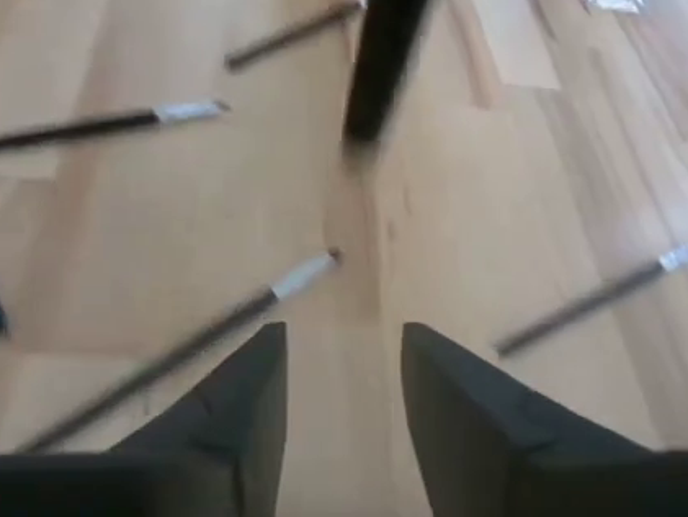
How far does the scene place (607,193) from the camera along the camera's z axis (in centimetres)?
29.9

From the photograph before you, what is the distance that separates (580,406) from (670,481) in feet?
0.654

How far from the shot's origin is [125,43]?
10.79 inches

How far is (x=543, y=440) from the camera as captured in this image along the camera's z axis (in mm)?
65

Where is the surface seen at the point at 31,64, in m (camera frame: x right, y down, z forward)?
(-0.156, -0.097, 0.251)

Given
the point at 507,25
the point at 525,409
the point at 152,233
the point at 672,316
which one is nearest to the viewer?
the point at 525,409

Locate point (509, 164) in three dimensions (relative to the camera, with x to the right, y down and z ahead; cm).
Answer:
(8.7, -5.0, 29.2)

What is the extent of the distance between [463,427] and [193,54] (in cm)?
26.3

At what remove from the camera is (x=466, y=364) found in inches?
3.47

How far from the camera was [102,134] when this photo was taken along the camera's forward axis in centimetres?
23.8

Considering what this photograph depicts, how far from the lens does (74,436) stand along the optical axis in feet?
0.557

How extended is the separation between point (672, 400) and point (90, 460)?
0.853 feet

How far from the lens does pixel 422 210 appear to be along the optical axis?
0.854ft

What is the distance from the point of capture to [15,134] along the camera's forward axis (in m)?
0.225

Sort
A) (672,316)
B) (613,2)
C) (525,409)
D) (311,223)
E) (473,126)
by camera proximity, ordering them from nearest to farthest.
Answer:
(525,409) < (311,223) < (672,316) < (473,126) < (613,2)

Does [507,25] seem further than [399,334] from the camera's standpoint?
Yes

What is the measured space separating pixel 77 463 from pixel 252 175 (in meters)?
0.221

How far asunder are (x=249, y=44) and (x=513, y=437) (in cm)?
28.0

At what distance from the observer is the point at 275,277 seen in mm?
221

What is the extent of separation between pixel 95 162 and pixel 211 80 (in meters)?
0.079

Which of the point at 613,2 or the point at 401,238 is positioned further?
the point at 613,2

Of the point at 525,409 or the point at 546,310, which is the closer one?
the point at 525,409

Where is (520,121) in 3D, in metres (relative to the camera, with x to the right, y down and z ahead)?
(0.101, -0.079, 0.315)
